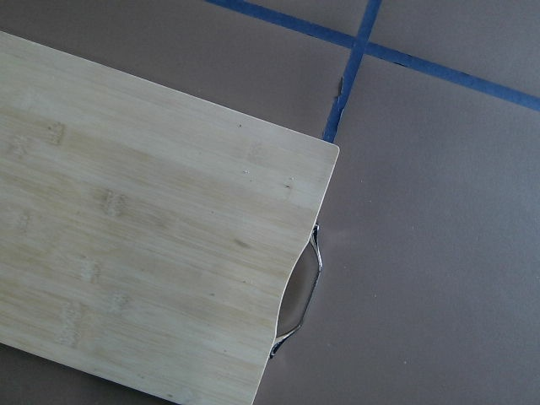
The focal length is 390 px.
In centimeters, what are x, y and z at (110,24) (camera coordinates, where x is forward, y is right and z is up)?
(32.3, -13.3, 14.6)

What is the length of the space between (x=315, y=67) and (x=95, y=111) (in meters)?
0.18

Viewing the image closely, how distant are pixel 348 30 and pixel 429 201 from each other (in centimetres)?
15.6

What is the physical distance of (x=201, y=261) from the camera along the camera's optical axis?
1.043ft

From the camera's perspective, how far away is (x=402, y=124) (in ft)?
1.06

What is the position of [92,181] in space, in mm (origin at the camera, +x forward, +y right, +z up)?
(317, -145, 16)

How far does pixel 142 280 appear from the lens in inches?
12.55

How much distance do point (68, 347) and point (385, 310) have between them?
10.44 inches

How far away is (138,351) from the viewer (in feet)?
1.05

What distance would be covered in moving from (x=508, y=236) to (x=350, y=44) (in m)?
0.21

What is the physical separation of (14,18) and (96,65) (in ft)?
0.27

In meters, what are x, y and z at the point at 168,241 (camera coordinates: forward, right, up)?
(0.318, -0.084, -0.033)

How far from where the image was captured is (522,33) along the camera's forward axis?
1.049 feet

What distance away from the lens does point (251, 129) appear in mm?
316

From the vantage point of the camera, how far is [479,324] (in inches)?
12.95

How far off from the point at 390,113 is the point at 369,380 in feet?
0.74

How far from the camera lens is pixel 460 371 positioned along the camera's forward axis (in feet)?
1.08

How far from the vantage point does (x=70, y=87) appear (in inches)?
12.48
